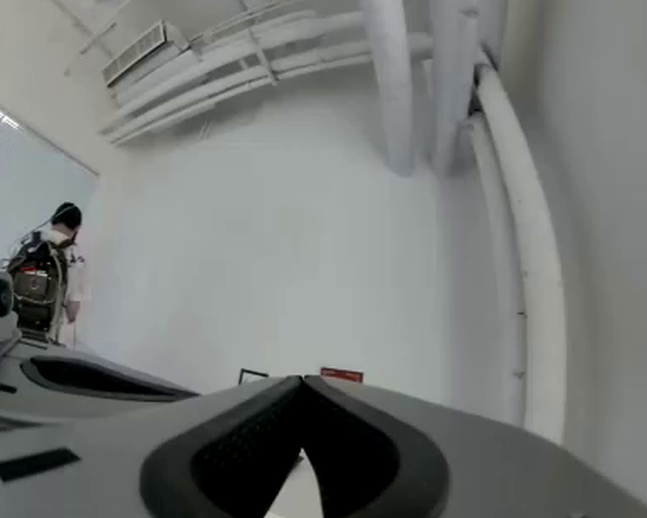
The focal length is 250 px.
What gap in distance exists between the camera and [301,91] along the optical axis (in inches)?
78.37

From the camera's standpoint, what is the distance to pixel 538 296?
49.9 centimetres

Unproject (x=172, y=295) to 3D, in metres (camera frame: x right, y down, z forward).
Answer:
(-1.029, 0.251, 1.558)

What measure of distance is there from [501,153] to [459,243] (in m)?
0.498

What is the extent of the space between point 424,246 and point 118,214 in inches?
106.70

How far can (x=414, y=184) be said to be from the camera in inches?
50.49

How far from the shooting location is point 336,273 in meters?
1.234

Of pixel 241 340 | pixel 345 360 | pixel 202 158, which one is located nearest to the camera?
pixel 345 360

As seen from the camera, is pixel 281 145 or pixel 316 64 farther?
pixel 281 145

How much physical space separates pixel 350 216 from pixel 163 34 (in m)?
2.047

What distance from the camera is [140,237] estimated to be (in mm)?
1984

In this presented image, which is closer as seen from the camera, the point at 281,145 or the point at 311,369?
the point at 311,369

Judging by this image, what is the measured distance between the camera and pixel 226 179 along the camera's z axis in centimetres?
184.3

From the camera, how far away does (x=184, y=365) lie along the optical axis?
1.305 m

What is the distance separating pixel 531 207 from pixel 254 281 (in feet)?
4.129

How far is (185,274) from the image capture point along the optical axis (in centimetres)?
159.0

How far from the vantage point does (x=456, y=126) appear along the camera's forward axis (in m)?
0.884

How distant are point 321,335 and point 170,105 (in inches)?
78.79

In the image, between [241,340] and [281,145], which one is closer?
[241,340]

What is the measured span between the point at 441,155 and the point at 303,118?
3.917 ft

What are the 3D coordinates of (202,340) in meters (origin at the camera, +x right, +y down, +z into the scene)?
(-0.691, 0.473, 1.332)

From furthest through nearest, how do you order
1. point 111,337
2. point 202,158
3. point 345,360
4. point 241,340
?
point 202,158 → point 111,337 → point 241,340 → point 345,360

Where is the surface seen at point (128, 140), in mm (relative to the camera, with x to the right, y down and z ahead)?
(-1951, -1202, 2011)
